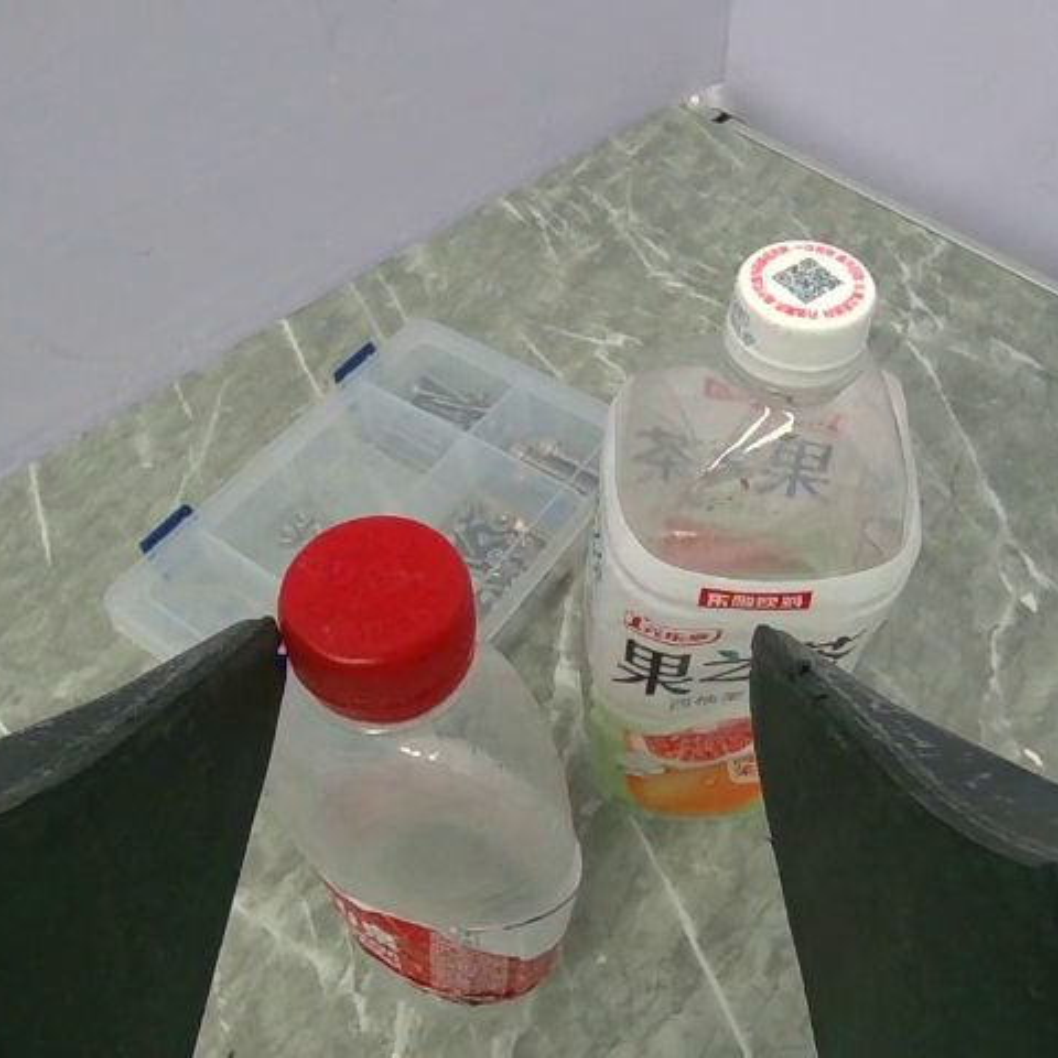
If a tool sweeps the red cap at (378, 618) leftward in the camera image, does the red cap at (378, 618) get closer to the white cap at (807, 298)?
[A] no
[B] yes
Answer: [A] no
If this photo were printed mirror-reversed across a two-page spread, which page would the compartment box at (349, 463) be on, right or left?
[A] left
[B] right
Answer: [B] right
Were the white cap at (807, 298) exchanged with an item placed at the very middle of the picture, in which direction, left or right, would the item be carried?
[A] right
[B] left
Answer: [A] right
To bring the camera into contact with one of the red cap at (378, 618) or the white-labelled bottle at (757, 552), which needs less travel?
[A] the white-labelled bottle
[B] the red cap
Answer: [B] the red cap
Pushing the compartment box at (349, 463) from its left side in the image, would it travel toward the edge or the middle of the photo?
[A] the middle
[B] the edge
Answer: [A] the middle
If a laser dot intended for the white-labelled bottle at (757, 552) fell on the red cap at (378, 618), would the dot be off to the left or right of where it should be?
[A] left
[B] right
Answer: [A] left
